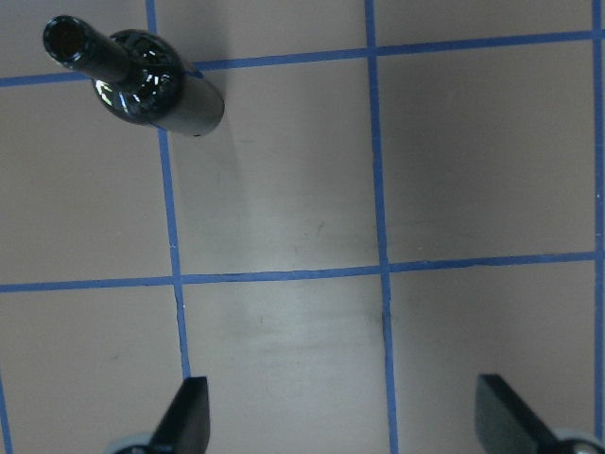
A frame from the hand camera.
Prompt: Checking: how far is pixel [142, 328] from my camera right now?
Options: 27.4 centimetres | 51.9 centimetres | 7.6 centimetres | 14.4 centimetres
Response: 51.9 centimetres

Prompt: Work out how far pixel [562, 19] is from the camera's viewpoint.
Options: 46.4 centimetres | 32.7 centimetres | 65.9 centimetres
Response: 46.4 centimetres

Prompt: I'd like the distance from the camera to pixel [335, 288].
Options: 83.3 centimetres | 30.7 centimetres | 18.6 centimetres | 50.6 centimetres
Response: 50.6 centimetres

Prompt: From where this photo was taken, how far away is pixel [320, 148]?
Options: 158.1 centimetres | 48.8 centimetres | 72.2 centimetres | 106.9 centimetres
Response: 48.8 centimetres

